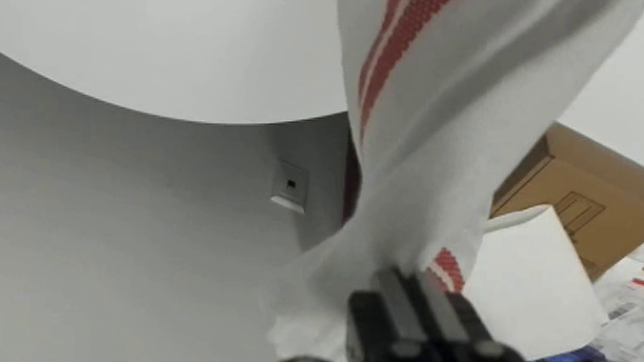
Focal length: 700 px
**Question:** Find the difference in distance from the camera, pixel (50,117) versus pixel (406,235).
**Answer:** 97.5 cm

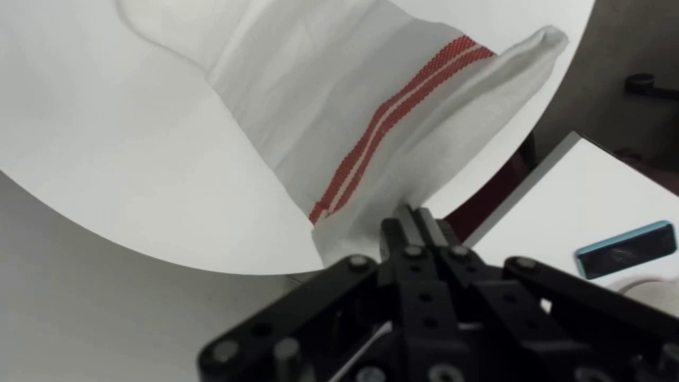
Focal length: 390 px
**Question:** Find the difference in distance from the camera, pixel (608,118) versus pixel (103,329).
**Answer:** 53.8 cm

